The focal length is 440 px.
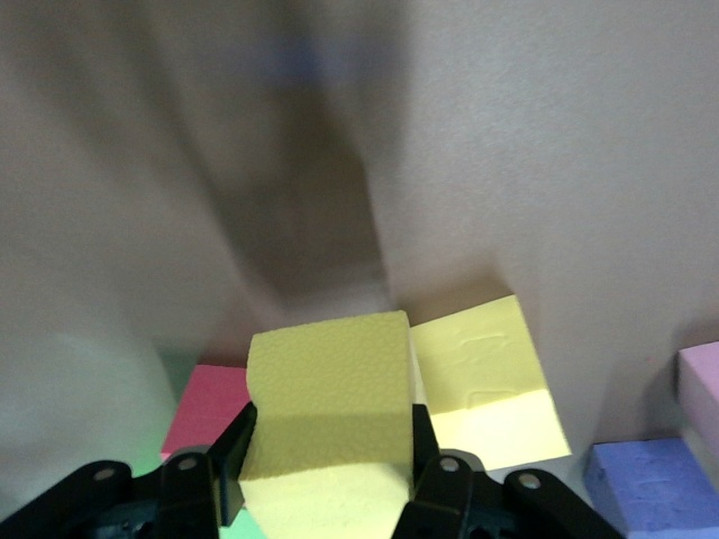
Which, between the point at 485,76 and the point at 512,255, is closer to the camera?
the point at 485,76

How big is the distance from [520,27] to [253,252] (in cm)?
14.7

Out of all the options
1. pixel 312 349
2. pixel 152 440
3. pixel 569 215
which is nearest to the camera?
pixel 312 349

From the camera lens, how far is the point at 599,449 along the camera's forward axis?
0.312m

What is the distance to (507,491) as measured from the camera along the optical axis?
0.358ft

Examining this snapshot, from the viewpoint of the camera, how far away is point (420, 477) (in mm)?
115

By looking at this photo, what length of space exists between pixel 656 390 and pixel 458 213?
0.628ft

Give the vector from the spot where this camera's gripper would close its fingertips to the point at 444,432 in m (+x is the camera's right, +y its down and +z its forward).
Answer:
(0.049, 0.013, 0.041)

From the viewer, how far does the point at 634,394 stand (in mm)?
278

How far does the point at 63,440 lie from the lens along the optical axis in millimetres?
329

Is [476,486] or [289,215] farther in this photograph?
[289,215]

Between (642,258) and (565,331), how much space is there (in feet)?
0.185

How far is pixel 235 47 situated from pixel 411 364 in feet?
0.422

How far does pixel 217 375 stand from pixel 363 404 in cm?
16.0

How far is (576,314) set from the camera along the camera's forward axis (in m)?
0.236

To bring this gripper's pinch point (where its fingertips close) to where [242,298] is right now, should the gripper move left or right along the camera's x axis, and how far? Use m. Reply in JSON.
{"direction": "left", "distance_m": 0.054}

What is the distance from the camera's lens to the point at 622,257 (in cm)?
21.1

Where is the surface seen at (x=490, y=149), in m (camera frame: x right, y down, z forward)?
(0.052, -0.051, 0.179)

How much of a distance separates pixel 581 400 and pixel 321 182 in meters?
0.223

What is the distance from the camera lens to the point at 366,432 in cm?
12.2

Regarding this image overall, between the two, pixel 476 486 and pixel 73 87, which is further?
pixel 73 87

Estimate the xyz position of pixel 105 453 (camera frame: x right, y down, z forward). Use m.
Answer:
(-0.203, 0.141, 0.340)

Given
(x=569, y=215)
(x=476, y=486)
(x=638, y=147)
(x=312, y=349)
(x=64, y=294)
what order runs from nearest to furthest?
1. (x=476, y=486)
2. (x=312, y=349)
3. (x=638, y=147)
4. (x=569, y=215)
5. (x=64, y=294)

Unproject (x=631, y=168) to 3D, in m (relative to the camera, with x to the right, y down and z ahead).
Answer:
(0.114, -0.045, 0.182)

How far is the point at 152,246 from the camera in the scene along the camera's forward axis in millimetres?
213

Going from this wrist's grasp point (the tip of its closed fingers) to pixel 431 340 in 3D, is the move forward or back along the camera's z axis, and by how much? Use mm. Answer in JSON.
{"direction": "forward", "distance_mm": 65}

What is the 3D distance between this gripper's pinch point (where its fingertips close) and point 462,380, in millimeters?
70
